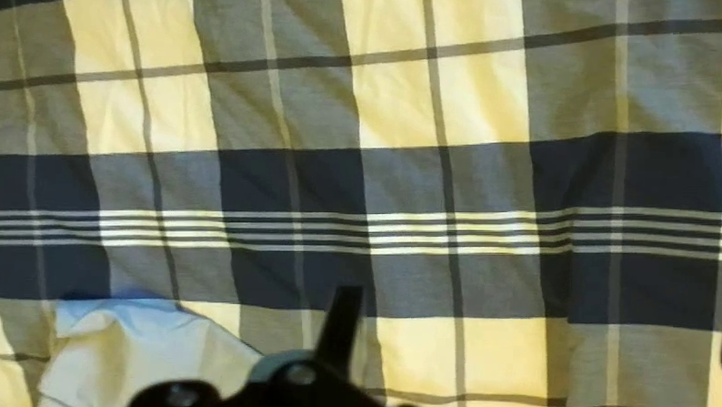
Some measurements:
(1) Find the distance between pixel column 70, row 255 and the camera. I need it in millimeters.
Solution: 760
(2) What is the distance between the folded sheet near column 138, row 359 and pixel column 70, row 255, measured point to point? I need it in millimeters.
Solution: 144
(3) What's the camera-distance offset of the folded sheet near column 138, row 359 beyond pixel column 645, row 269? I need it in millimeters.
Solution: 188
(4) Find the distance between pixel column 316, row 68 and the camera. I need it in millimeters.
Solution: 615
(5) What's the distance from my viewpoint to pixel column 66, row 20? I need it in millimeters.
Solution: 723
